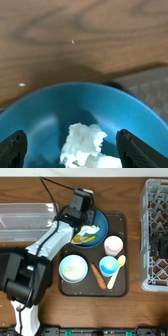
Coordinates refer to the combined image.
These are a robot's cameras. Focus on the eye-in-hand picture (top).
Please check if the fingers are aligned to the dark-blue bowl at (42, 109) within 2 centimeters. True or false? false
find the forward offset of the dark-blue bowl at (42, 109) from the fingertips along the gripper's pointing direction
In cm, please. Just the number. 7.1
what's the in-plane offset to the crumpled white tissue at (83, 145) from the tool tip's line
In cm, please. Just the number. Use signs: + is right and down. [+1.3, +4.6]
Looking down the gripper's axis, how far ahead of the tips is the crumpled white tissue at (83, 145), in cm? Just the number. 3.5
